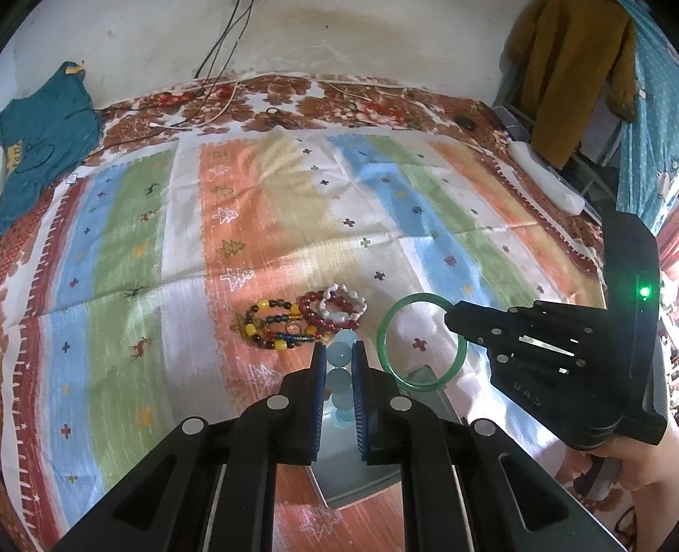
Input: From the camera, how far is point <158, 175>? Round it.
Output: 43cm.
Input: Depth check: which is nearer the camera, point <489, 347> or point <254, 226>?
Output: Point <489, 347>.
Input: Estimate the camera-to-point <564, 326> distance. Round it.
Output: 14cm.
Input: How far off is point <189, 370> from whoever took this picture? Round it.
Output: 25cm.
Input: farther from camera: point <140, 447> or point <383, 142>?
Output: Point <383, 142>.
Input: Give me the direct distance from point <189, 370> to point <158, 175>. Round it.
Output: 41cm.
